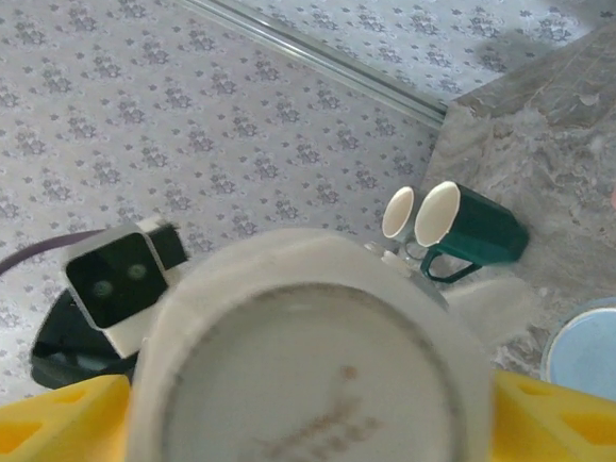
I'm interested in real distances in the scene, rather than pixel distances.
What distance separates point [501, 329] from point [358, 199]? 16.1 inches
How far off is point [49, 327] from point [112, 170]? 20.4 inches
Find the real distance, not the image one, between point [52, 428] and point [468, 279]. 22.8 inches
